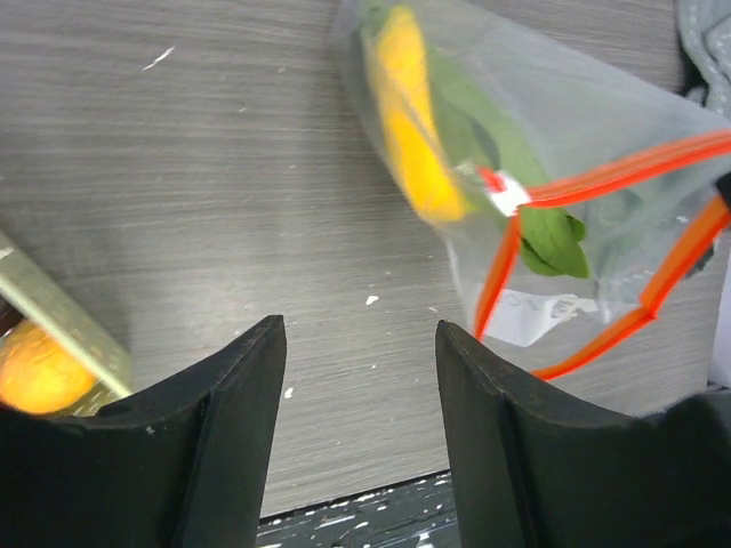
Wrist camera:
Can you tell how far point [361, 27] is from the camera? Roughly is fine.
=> I'd estimate 35 cm.
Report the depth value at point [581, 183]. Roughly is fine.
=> I'd say 17 cm.
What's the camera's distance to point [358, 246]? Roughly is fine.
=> That's 38 cm.
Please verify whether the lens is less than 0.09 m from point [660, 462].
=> Yep
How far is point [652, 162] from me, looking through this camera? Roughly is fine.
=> It's about 17 cm away.
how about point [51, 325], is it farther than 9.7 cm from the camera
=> Yep
